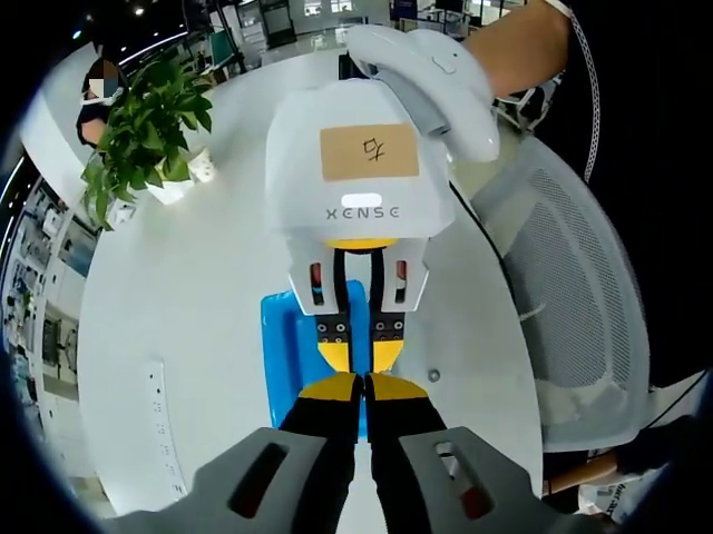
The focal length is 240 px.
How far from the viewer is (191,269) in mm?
346

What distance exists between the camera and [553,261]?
0.252m

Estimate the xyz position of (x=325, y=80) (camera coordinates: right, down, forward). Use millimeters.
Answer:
(-129, -688, 654)

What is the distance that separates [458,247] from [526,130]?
2227 mm

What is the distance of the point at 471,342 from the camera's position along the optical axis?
265 mm

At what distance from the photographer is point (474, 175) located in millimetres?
1312

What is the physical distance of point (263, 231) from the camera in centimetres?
36.3

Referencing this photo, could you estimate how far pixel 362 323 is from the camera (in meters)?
0.267

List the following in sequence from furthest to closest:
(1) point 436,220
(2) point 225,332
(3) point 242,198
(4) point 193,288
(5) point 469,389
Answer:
(3) point 242,198
(4) point 193,288
(2) point 225,332
(5) point 469,389
(1) point 436,220

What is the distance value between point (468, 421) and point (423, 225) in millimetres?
280

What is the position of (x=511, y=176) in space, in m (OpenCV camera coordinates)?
(0.230, -0.141, 0.286)

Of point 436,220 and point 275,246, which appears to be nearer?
point 436,220

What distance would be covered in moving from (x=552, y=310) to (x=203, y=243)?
587 millimetres

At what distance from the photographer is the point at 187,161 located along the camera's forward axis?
0.361 meters

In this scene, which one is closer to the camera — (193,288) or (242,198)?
(193,288)

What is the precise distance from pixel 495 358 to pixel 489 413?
0.073 m

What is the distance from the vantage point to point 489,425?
214 mm
